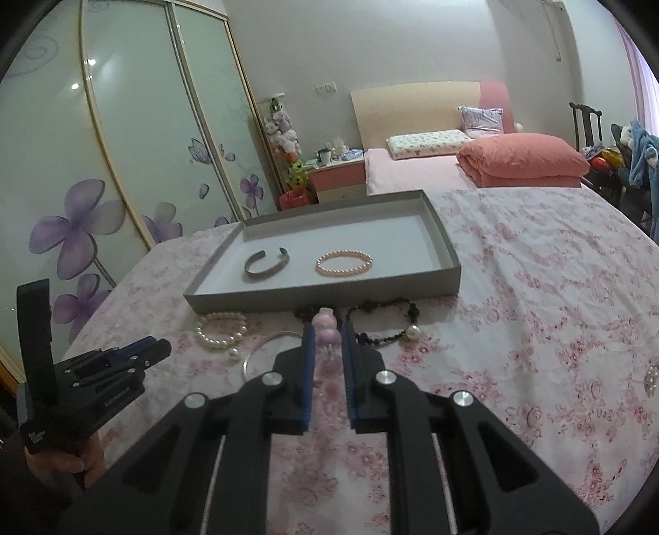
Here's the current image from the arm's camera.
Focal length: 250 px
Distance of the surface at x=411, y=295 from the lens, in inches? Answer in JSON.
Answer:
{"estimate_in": 9.3}
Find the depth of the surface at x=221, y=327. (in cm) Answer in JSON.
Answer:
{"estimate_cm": 27.9}
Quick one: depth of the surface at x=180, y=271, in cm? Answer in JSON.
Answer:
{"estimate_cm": 43.8}
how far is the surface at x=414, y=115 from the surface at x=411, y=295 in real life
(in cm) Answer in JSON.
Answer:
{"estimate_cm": 215.5}
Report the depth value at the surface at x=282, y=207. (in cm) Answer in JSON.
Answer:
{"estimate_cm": 212.3}
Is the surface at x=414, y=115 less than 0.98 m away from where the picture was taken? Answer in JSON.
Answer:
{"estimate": false}
